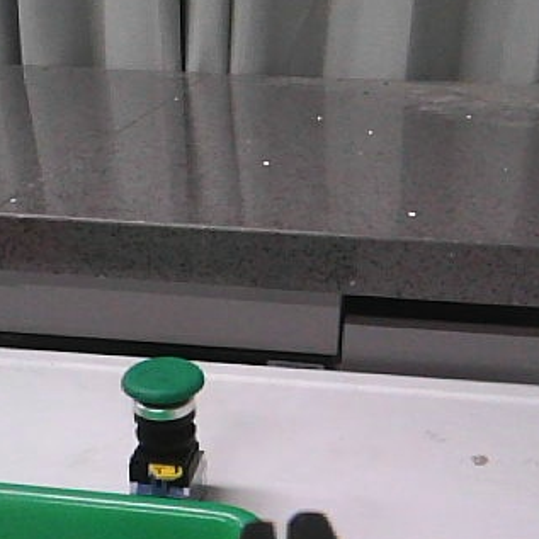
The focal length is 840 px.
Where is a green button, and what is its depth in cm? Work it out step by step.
Position in the image: (158, 381)
Edges: (123, 381), (203, 381)
Apparent size = 203 - 123 = 80 px
Actual size ≈ 3.7 cm
Depth = focal length · actual size / apparent size = 840 · 3.7 / 80 = 38.9 cm
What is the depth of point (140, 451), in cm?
39.6
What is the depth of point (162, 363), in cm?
40.3
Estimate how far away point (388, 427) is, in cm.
49.7
